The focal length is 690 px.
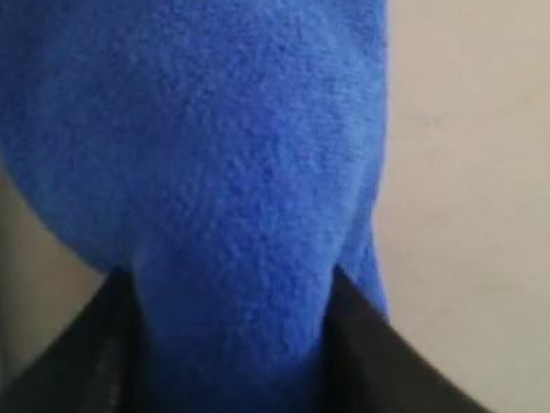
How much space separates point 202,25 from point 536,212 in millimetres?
104

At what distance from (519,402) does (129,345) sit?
99mm

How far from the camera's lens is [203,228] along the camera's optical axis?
0.086m

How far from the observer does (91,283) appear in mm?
146

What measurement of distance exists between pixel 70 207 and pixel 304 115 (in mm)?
38

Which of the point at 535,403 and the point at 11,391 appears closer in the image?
the point at 11,391

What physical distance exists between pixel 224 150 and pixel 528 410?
107mm

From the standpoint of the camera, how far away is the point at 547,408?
161mm

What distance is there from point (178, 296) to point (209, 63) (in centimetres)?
3.1

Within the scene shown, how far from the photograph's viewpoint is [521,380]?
16.0cm

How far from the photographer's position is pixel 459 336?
0.159m

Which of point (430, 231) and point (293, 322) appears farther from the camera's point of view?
point (430, 231)

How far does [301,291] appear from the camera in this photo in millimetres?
89

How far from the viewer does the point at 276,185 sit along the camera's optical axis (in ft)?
0.290

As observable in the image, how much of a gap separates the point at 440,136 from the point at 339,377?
3.17 inches

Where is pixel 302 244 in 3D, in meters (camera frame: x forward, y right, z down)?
(0.090, 0.004, 0.005)

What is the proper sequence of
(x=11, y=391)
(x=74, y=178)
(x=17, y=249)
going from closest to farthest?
(x=11, y=391) → (x=74, y=178) → (x=17, y=249)

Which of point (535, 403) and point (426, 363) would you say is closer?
point (426, 363)

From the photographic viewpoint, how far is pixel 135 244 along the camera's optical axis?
9.2 centimetres

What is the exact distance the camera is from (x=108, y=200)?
0.095 metres

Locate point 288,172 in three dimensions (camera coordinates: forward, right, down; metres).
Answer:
(0.090, 0.002, -0.004)

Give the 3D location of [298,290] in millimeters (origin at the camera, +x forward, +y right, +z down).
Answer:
(89, 3, 10)

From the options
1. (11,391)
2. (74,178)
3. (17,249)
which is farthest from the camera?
(17,249)
